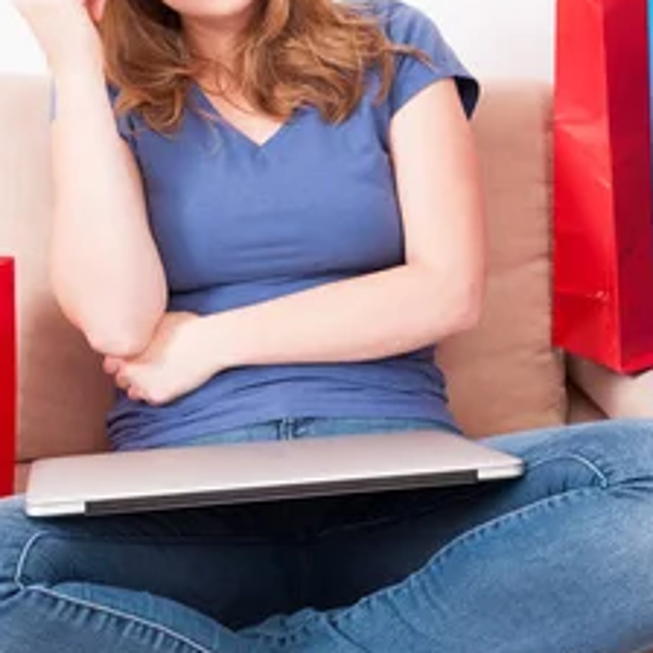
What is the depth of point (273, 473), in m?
1.06
